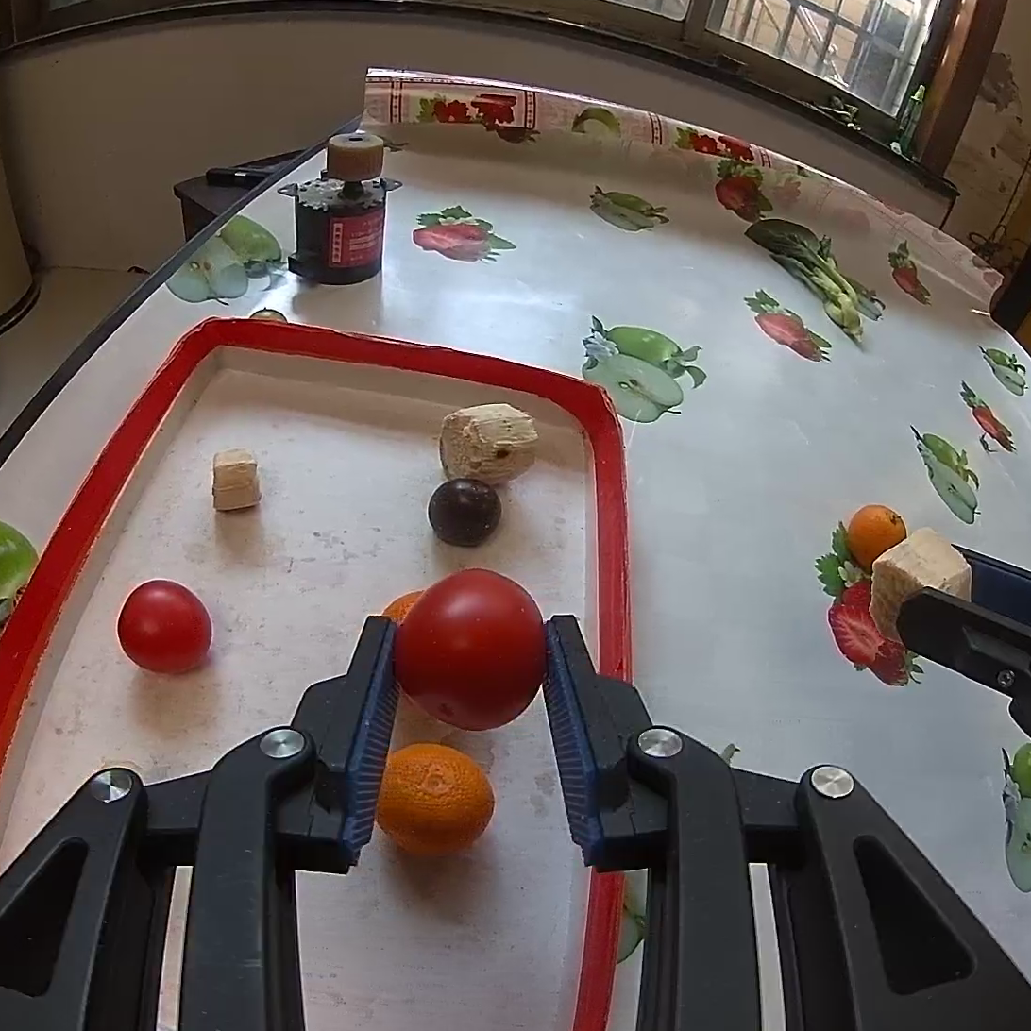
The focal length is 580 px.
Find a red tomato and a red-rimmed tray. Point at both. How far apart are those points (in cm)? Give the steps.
Red tomato: pixel (469, 649), depth ≈ 10.6 cm
Red-rimmed tray: pixel (607, 524), depth ≈ 22.9 cm
Gap in the image plane ≈ 5.7 cm
Depth gap = 22.9 - 10.6 = 12.3 cm
Straight-line distance = sqrt(gap in the image plane^2 + depth gap^2) = sqrt(5.7^2 + 12.3^2) = 13.6 cm
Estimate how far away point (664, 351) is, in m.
0.35
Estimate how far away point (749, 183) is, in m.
0.54
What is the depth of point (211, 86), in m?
1.14
